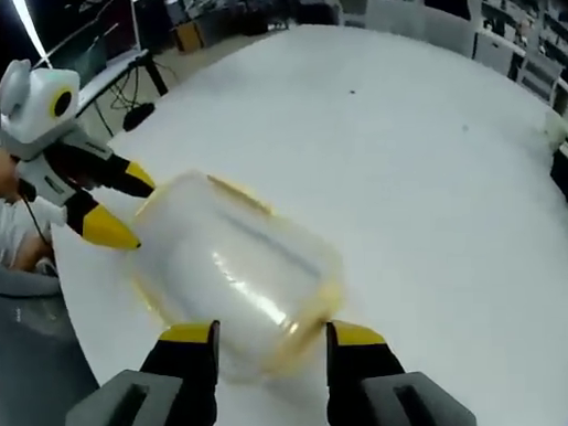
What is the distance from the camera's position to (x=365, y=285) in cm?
19.1

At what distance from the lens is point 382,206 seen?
232 millimetres

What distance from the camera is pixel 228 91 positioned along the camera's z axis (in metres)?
0.451

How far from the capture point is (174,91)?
544 mm

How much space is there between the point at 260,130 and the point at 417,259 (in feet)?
0.900

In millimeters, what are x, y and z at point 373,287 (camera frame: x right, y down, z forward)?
(80, 65, 188)

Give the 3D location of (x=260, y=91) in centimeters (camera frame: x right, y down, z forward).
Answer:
(-4.3, -24.4, 42.0)

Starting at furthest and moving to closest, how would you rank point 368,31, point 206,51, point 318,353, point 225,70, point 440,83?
point 206,51 > point 368,31 > point 225,70 > point 440,83 > point 318,353

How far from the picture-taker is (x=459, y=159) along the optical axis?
0.820ft

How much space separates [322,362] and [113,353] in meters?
0.234

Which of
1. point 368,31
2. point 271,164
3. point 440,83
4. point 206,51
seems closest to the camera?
point 271,164

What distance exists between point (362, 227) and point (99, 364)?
0.348m

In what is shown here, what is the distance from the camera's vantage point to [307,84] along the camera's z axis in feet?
1.333

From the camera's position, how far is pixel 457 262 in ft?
0.597

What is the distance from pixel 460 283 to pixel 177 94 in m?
0.692

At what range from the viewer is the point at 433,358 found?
0.140 meters

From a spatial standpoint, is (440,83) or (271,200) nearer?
(271,200)

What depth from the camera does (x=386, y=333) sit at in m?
0.164

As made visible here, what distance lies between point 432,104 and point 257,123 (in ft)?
1.041

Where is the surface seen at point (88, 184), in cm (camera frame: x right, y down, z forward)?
(-19.8, -3.1, 17.6)

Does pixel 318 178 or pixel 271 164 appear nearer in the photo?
pixel 318 178

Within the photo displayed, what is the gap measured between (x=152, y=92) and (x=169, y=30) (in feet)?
10.307

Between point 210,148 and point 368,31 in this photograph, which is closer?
point 210,148
